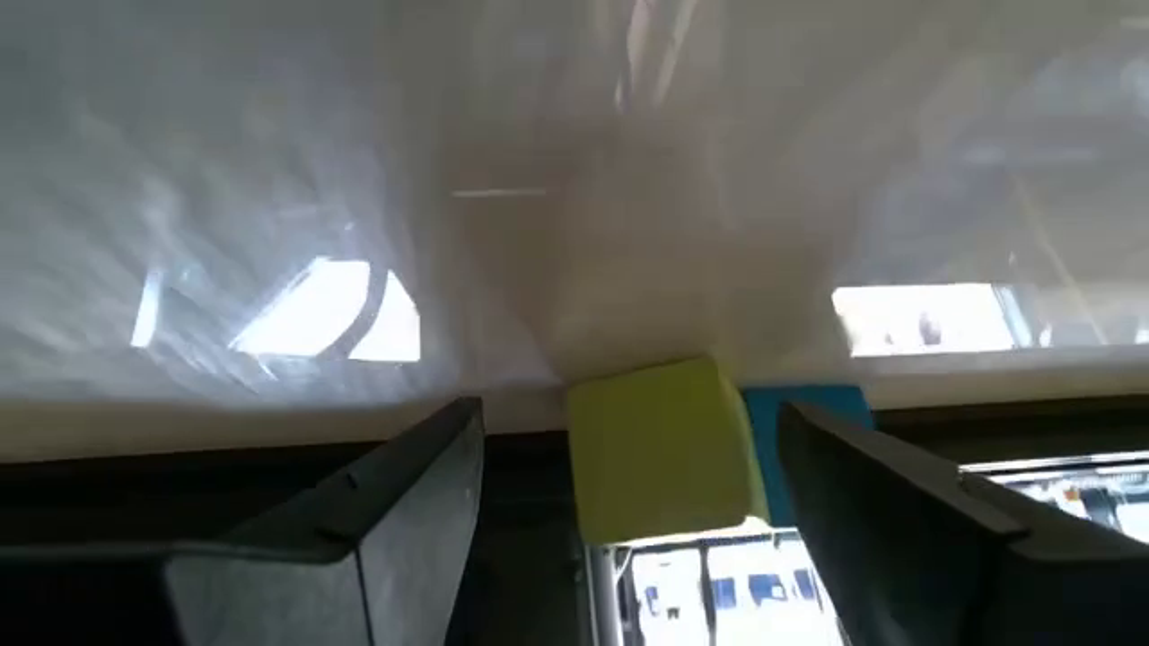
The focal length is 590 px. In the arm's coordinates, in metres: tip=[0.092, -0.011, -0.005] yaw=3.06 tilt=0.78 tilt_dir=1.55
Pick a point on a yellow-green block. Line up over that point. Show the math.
Yellow-green block: pixel (665, 451)
Going straight down, the gripper lands at: (623, 364)
Offset right in the image ≈ 0.007 m
Offset up in the image ≈ -0.006 m
Image right, in the arm's axes = (cos(yaw), sin(yaw)) = (cos(3.06), sin(3.06)) = (-0.997, 0.082)
Image up, in the arm's axes = (-sin(yaw), cos(yaw)) = (-0.082, -0.997)
Move = offset right × image right + offset up × image up = 0.007 × (-0.997, 0.082) + (-0.006) × (-0.082, -0.997) = (-0.006, 0.007) m
Goal = tip + move = (0.092, -0.011) + (-0.006, 0.007) = (0.086, -0.004) m
Distance to move = √((-0.006)² + 0.007²) = 0.009 m
Already lined up (within 0.02 m)? 0.009 < 0.02, so yes
